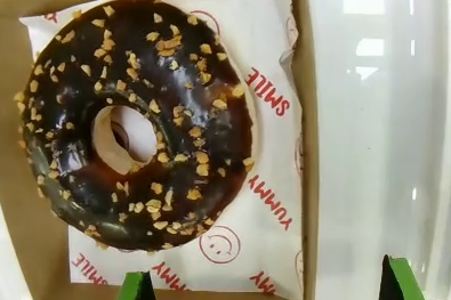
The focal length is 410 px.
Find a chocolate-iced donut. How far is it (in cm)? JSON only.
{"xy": [139, 54], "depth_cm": 12.5}
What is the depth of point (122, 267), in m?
0.19
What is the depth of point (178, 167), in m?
0.13
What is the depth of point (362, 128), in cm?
14.7
